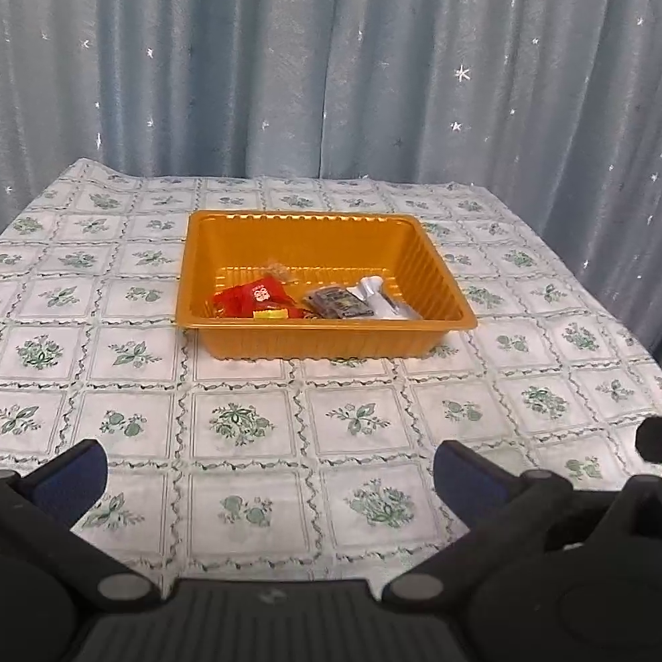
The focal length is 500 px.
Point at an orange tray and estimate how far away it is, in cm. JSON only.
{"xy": [230, 248], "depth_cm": 58.7}
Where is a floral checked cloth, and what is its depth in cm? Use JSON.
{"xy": [275, 468], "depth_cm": 38.3}
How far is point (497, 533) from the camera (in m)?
0.071
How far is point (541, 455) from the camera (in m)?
0.395
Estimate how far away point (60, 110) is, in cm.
76.3
